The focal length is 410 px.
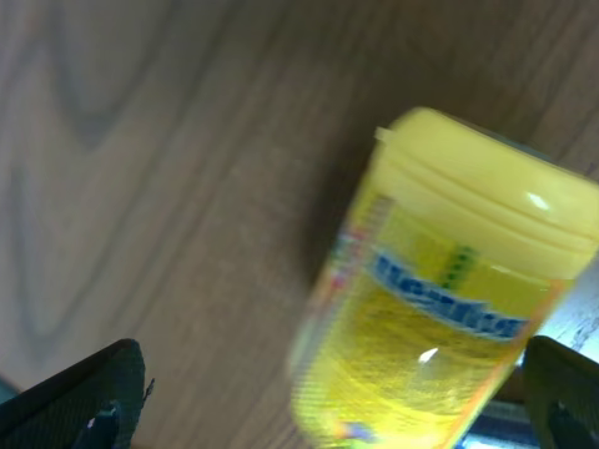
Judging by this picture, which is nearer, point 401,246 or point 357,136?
point 401,246

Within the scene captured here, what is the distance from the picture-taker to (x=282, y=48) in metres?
0.136

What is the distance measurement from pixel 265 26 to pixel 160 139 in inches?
2.41

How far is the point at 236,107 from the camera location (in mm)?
149

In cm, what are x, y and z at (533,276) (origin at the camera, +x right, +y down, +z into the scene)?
(4.8, 1.1, 8.0)

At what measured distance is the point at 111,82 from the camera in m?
0.165

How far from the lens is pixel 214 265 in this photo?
0.569 feet

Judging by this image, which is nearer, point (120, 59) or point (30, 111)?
point (120, 59)

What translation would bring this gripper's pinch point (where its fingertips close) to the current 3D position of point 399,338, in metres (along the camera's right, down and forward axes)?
(0.017, -0.008, -0.004)

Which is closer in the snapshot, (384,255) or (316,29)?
(384,255)

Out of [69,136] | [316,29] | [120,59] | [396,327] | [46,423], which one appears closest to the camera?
[46,423]

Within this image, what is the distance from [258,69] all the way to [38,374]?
0.722 feet

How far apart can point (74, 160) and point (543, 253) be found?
18.5cm

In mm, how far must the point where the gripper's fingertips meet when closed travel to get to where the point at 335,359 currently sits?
9

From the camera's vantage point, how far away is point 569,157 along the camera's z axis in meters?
0.115

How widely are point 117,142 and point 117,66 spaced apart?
0.099ft

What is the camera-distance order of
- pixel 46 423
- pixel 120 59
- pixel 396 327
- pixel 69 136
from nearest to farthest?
1. pixel 46 423
2. pixel 396 327
3. pixel 120 59
4. pixel 69 136

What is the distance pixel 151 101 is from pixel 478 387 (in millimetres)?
148

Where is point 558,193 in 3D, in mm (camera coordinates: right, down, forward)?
(51, -6, 76)

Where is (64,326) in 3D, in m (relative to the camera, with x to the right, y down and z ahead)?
(-0.123, 0.054, 0.221)

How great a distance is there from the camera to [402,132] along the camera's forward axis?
0.092m

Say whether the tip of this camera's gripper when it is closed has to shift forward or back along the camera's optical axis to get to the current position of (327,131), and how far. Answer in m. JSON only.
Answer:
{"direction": "forward", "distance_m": 0.045}

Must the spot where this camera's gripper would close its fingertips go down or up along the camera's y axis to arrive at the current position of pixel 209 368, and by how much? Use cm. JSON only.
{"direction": "down", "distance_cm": 3.3}

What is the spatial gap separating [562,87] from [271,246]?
0.111m

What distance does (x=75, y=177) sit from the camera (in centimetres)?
18.7

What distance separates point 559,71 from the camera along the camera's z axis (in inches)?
4.32

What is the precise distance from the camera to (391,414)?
3.85 inches
